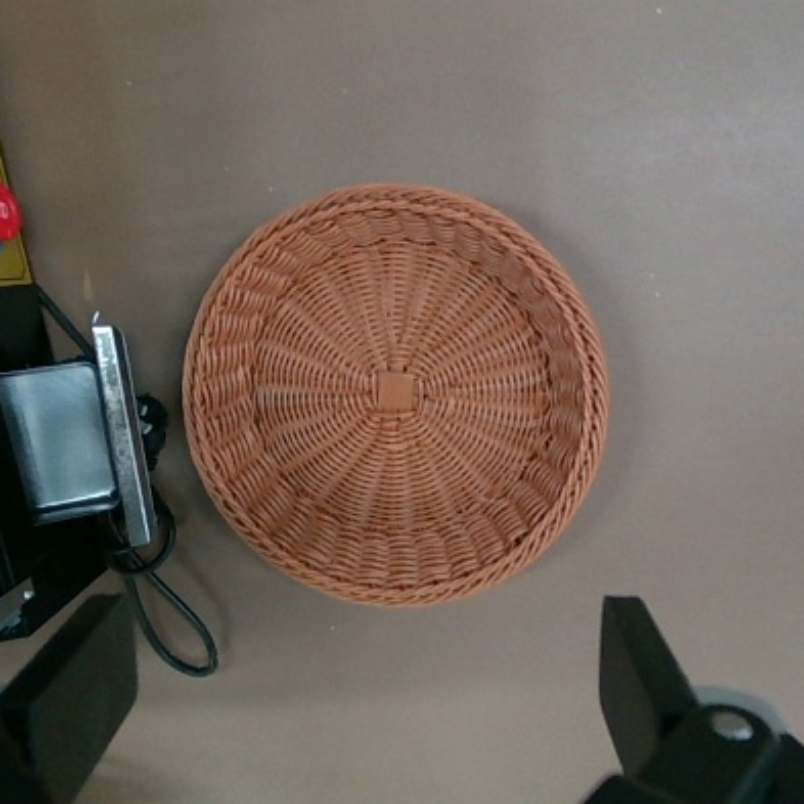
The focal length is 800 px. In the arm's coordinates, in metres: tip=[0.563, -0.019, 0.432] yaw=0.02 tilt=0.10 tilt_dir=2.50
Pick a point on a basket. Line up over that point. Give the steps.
Basket: at (395, 393)
Where the gripper would land: (458, 365)
Error right in the picture ≈ -0.045 m
Error up in the picture ≈ -0.021 m
Picture right, in the arm's axes = (cos(yaw), sin(yaw)) = (cos(0.02), sin(0.02)) = (1.000, 0.020)
Picture up, in the arm's axes = (-sin(yaw), cos(yaw)) = (-0.020, 1.000)
Move = error right · picture right + error up · picture up = -0.045 · (1.000, 0.020) + (-0.021) · (-0.020, 1.000) = (-0.045, -0.022) m
Target = tip + move = (0.563, -0.019) + (-0.045, -0.022) = (0.518, -0.041) m
Distance to move = √((-0.045)² + (-0.022)²) = 0.050 m
Lined up to begin with (within 0.02 m)? 0.050 ≥ 0.02, so no
